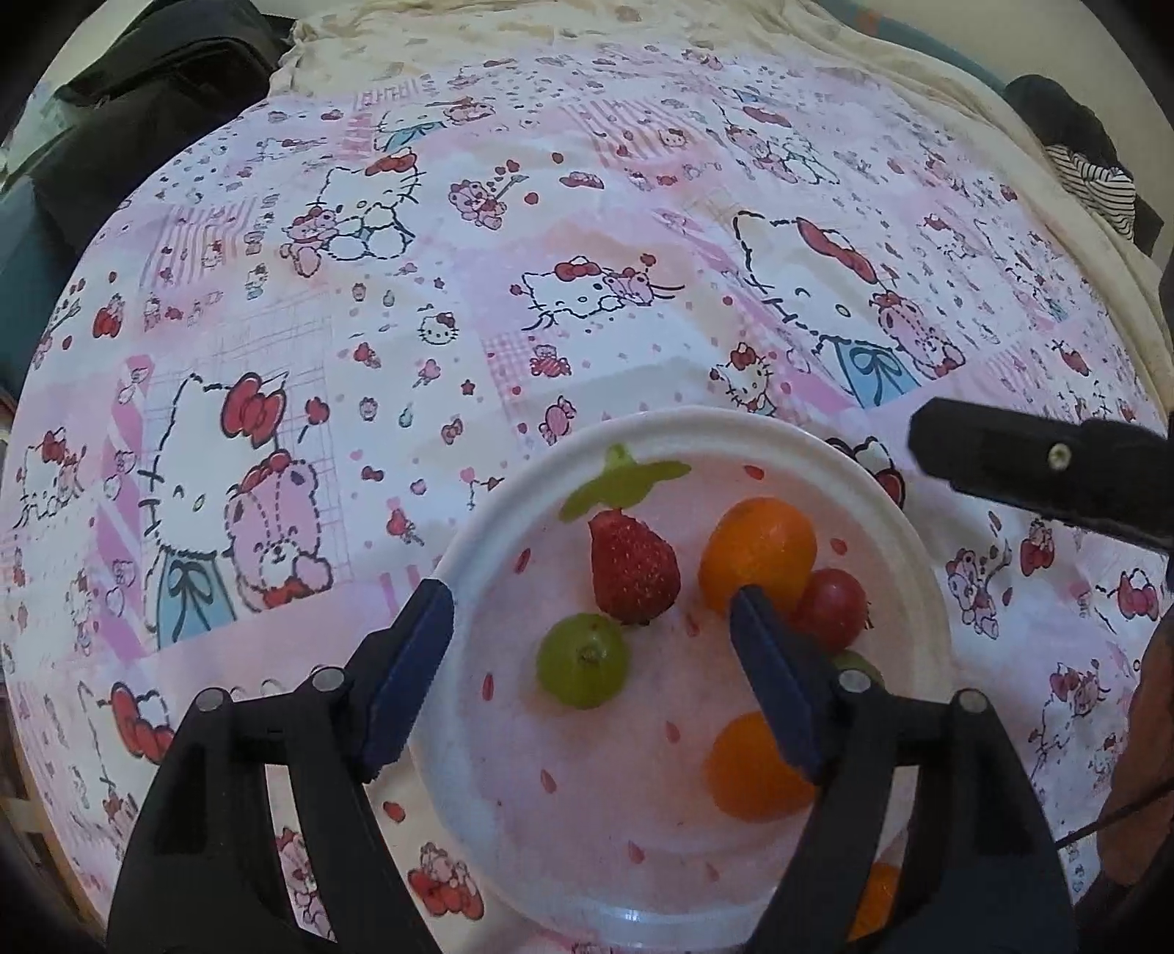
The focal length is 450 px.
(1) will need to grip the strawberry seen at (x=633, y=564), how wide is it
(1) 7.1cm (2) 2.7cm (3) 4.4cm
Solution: (2)
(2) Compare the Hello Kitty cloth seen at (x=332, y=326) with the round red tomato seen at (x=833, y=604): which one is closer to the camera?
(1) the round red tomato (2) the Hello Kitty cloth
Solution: (1)
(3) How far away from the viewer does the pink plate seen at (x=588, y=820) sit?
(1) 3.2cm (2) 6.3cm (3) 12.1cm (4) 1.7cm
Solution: (3)
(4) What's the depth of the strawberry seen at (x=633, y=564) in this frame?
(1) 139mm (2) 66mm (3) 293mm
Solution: (1)
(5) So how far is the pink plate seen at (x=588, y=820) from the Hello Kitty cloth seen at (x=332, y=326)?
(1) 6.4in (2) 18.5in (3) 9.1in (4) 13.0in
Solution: (3)
